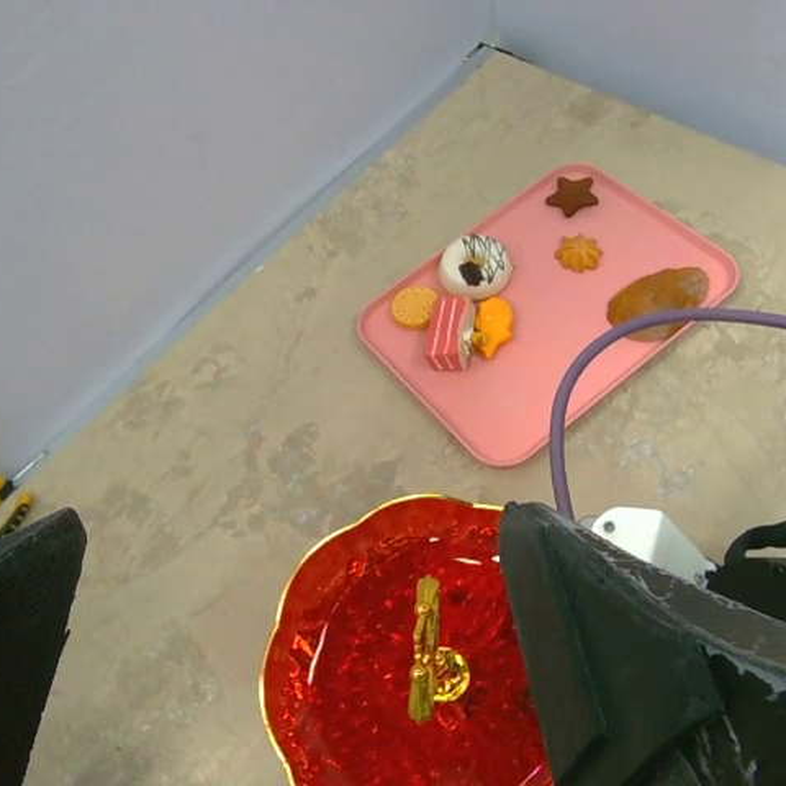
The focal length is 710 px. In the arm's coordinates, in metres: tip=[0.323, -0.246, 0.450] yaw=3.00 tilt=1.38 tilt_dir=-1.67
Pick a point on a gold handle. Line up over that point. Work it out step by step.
Gold handle: at (429, 647)
Spot straight below the gripper: (410, 681)
Error right in the image ≈ 0.009 m
Error up in the image ≈ 0.013 m
Image right, in the arm's axes = (cos(yaw), sin(yaw)) = (cos(3.00), sin(3.00)) = (-0.990, 0.141)
Image up, in the arm's axes = (-sin(yaw), cos(yaw)) = (-0.141, -0.990)
Move = error right * image right + error up * image up = 0.009 * (-0.990, 0.141) + 0.013 * (-0.141, -0.990) = (-0.011, -0.012) m
Goal = tip + move = (0.323, -0.246) + (-0.011, -0.012) = (0.312, -0.258) m
Length of the move = sqrt((-0.011)^2 + (-0.012)^2) = 0.016 m
Lined up before moving (within 0.02 m)? 0.016 < 0.02, so yes
